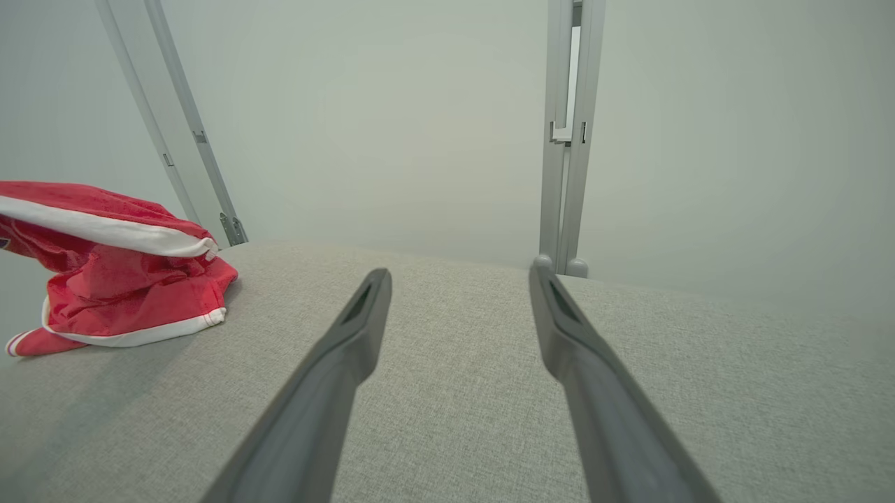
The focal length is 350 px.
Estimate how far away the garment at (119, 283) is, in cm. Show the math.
Real size ~ 15.7 cm
Endpoints: (114, 193), (124, 346)
Size in pixels = sqrt((124 - 114)**2 + (346 - 193)**2) = 153 px
Depth = focal length * real size / size in pixels = 350 * 15.7 / 153 = 35.9 cm
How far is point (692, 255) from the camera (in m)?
0.588
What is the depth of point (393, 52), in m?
0.651
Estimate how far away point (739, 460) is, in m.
0.202
